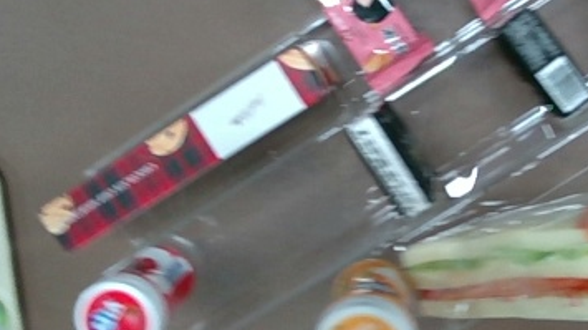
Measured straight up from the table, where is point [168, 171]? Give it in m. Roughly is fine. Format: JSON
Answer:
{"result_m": 0.11}
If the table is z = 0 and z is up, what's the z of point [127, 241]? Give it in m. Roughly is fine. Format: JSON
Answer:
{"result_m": 0.00}
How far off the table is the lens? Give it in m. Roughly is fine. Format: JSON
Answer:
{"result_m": 0.56}
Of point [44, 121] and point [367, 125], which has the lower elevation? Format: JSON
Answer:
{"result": "point [44, 121]"}
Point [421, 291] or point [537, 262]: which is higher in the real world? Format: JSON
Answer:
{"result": "point [537, 262]"}
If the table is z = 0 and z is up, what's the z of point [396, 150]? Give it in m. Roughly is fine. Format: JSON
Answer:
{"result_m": 0.14}
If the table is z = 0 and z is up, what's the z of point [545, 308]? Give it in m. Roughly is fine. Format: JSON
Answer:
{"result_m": 0.23}
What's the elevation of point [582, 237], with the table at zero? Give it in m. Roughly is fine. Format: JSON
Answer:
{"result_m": 0.25}
